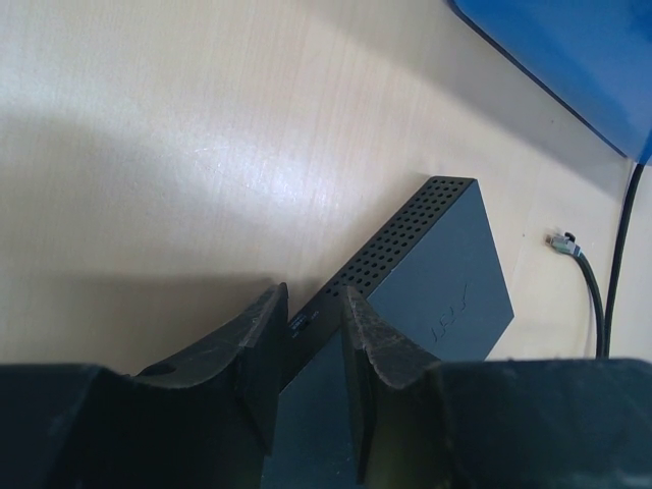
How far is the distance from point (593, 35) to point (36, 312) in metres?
0.230

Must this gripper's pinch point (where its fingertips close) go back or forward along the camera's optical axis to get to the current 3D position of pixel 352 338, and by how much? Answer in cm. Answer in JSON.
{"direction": "back", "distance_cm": 5.6}

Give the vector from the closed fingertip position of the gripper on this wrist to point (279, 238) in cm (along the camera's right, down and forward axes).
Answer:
(-1.3, -2.1, 0.2)

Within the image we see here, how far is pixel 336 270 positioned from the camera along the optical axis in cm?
17.2

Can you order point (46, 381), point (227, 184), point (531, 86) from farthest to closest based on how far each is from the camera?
point (531, 86) → point (227, 184) → point (46, 381)

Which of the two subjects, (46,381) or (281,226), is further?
(281,226)

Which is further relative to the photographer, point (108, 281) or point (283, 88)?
point (283, 88)

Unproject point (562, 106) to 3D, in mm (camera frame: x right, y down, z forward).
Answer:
(162, -100, 273)

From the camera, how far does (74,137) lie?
0.347 ft

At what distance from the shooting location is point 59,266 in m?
0.109

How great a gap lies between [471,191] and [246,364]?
0.458 feet

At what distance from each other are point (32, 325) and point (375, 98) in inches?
5.71

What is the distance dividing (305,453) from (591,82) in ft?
0.780

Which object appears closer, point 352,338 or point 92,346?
point 352,338

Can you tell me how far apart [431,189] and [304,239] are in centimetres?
7.1

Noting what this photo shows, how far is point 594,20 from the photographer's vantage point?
0.519 feet

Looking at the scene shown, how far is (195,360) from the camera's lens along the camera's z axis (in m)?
0.080

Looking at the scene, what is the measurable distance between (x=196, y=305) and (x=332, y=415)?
2.63 inches

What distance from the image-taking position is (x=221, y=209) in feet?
0.444

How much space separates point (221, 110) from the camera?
129 mm

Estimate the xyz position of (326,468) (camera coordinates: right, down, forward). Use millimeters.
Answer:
(-1, 85, 155)

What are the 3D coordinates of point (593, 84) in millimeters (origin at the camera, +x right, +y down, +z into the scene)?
(147, -92, 219)

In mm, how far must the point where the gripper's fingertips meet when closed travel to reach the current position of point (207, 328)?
40

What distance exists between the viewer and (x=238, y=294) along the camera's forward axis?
0.477ft

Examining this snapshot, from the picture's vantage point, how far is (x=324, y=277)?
0.555 feet

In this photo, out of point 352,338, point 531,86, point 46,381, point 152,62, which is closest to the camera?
point 46,381

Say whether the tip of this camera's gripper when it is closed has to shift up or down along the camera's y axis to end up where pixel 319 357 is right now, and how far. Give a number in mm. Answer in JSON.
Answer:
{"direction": "down", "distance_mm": 22}
